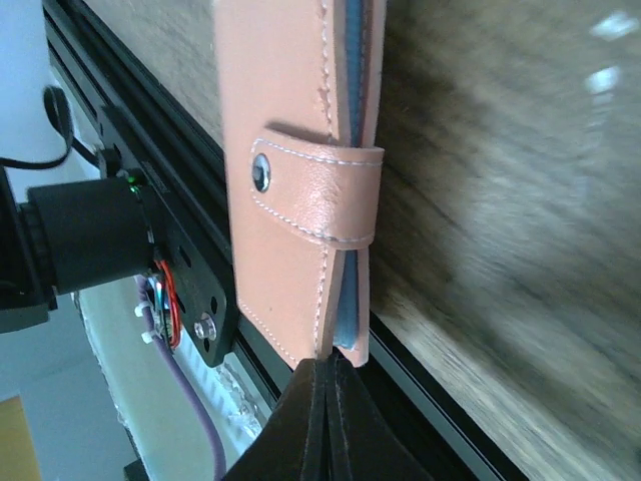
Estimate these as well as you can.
Operator: In terms of depth, which comes first from the camera: the spot at (166,293) or the spot at (638,363)?
[1] the spot at (638,363)
[2] the spot at (166,293)
Robot: [1]
Operator: Check: the spot at (164,301) nearer than 20 inches to camera?
[1] Yes
[2] No
Robot: [1]
Operator: Give the range difference of the spot at (33,309) relative to the spot at (568,266).
[1] 2 inches
[2] 4 inches
Robot: [2]
Operator: More than 17 inches between the camera and the spot at (113,262)?
[1] No
[2] Yes
Robot: [1]
